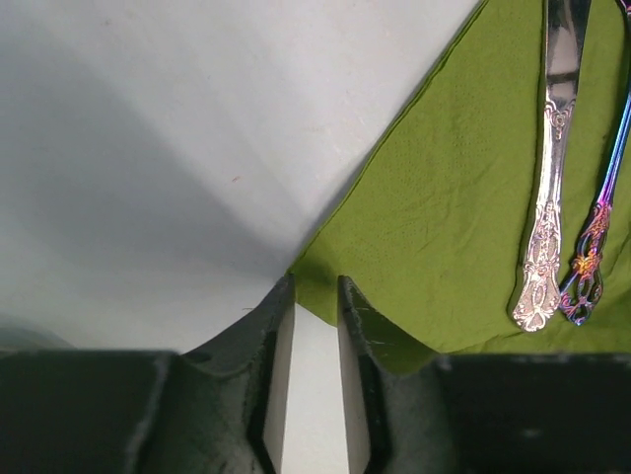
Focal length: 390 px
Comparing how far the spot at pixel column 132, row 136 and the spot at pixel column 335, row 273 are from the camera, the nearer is the spot at pixel column 132, row 136.
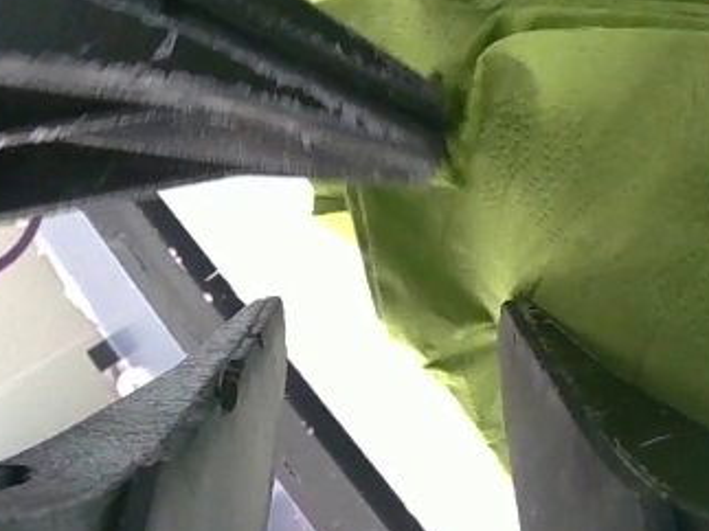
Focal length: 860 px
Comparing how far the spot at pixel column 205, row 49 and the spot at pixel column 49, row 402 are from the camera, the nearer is the spot at pixel column 205, row 49.
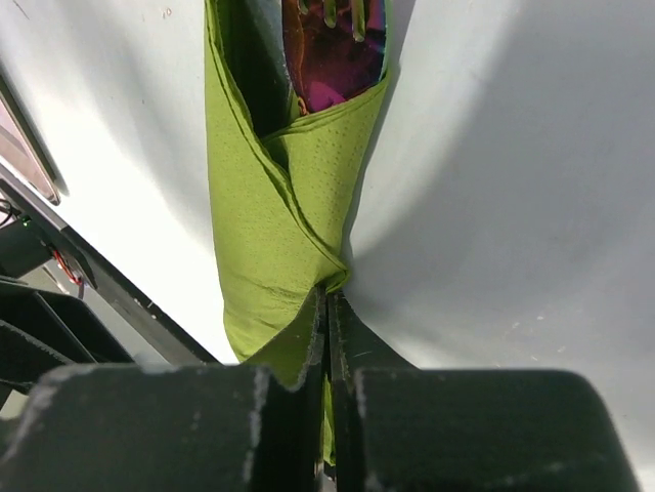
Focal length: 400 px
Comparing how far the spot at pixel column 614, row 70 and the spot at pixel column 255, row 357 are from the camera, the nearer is the spot at pixel column 614, row 70.
